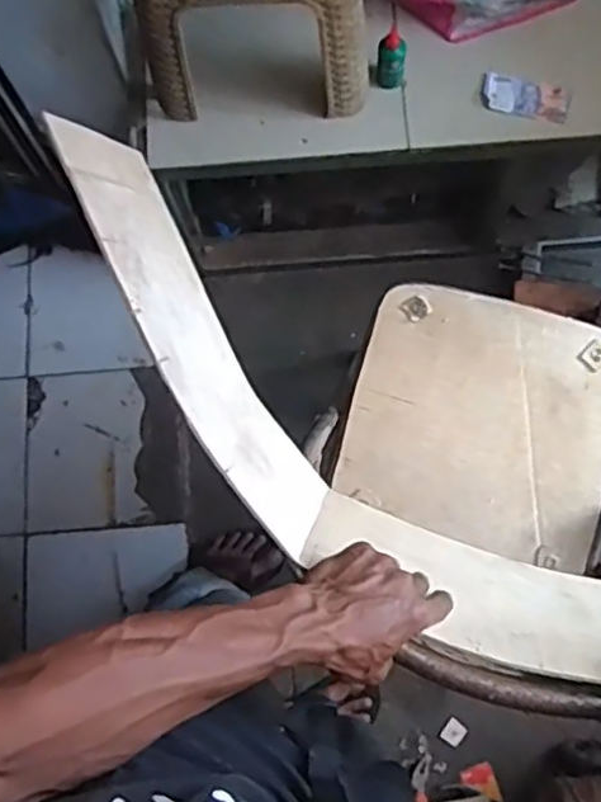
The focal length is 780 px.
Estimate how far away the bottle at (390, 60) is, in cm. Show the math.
Opposite edges: (394, 24), (388, 89)
Physical size ≈ 9.9 cm
Apparent size = √((394 - 388)² + (89 - 24)²) = 65 px
Distance = focal length × physical size / apparent size = 780 × 9.9 / 65 = 118.8 cm
